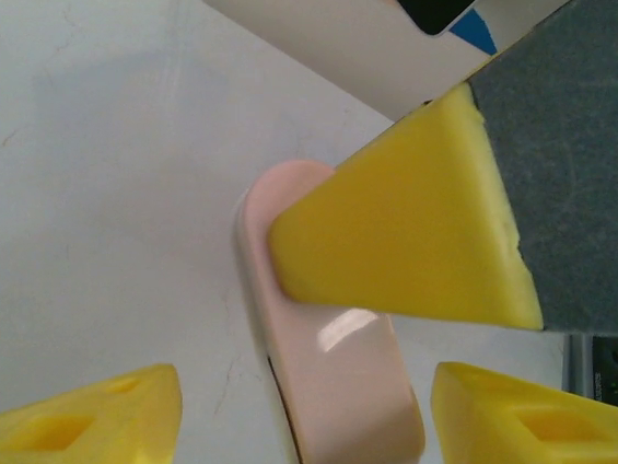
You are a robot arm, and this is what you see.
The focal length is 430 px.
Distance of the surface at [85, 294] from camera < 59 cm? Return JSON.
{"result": true}
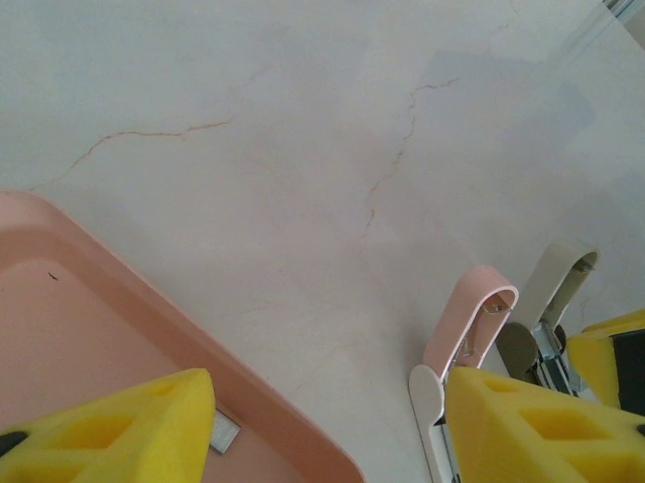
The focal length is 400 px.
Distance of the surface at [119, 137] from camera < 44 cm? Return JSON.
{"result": true}
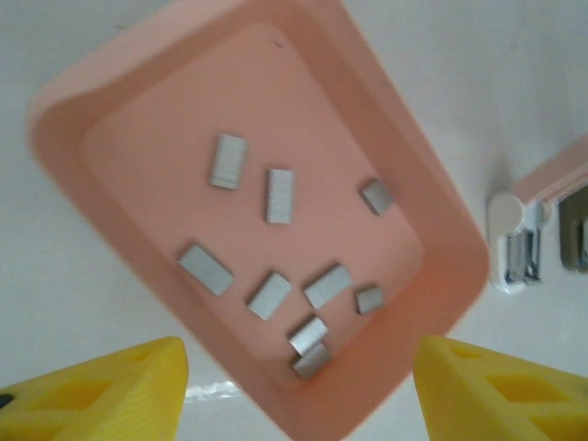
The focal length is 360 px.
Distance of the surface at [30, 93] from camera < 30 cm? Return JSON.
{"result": true}
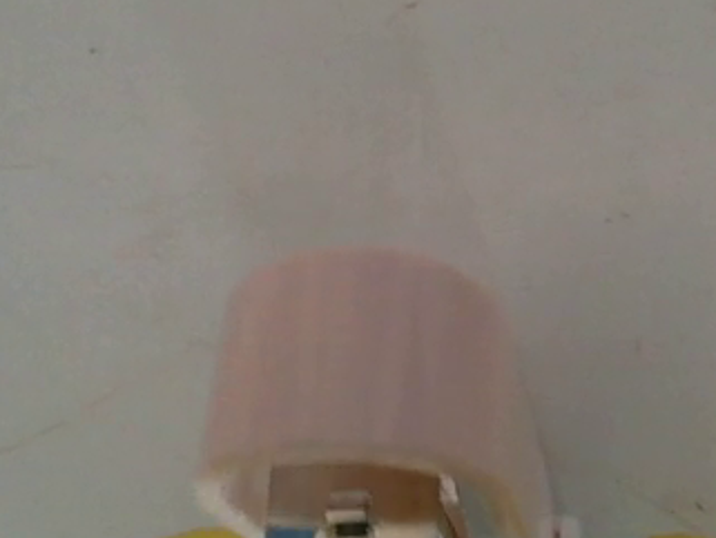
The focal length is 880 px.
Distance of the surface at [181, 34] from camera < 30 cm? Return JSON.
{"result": true}
